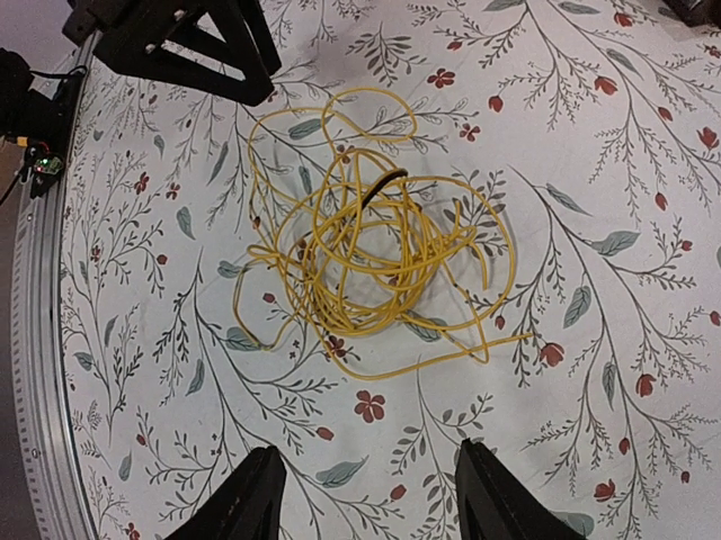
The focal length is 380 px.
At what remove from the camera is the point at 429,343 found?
0.185 meters

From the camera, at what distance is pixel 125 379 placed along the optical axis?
9.48 inches

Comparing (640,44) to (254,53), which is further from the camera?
(640,44)

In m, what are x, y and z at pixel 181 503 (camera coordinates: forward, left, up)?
(0.204, 0.120, -0.158)

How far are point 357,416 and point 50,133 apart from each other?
0.482 metres

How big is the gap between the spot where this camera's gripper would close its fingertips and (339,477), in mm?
106

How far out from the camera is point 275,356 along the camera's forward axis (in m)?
0.208

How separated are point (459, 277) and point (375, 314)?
0.046 m

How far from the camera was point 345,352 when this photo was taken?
19.7cm

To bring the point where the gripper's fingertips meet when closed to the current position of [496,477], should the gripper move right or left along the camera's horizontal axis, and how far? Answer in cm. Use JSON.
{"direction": "right", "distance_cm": 2.8}

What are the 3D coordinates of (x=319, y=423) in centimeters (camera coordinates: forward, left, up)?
(19.2, 2.3, -8.3)

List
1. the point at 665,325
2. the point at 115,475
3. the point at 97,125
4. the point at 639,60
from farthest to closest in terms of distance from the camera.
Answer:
the point at 97,125
the point at 115,475
the point at 639,60
the point at 665,325

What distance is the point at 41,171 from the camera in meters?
0.333

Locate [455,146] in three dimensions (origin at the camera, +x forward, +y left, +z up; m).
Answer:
(0.205, -0.053, 0.068)

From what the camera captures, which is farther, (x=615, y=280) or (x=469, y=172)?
(x=469, y=172)

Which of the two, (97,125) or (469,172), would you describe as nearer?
(469,172)

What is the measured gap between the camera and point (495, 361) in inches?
6.82

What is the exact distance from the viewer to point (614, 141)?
0.580 feet

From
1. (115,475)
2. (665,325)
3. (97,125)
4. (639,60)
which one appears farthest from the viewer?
(97,125)

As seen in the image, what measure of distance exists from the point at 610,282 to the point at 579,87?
121 mm

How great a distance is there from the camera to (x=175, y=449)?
0.704ft

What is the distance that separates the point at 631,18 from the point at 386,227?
0.787 feet

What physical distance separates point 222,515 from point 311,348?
0.142 meters

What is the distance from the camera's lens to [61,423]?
25.8 cm

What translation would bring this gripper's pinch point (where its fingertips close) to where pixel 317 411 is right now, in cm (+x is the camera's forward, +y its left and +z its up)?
(10.0, 2.5, -2.4)

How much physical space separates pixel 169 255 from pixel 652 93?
0.342 m

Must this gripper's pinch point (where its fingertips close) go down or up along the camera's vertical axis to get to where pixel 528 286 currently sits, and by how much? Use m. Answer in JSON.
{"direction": "up", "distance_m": 0.043}
